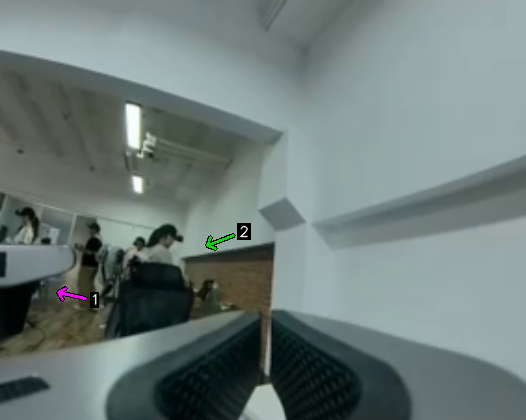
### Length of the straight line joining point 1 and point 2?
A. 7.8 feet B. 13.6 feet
B. 13.6 feet

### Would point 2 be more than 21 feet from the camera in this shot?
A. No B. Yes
A. No

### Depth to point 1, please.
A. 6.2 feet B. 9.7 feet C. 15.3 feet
C. 15.3 feet

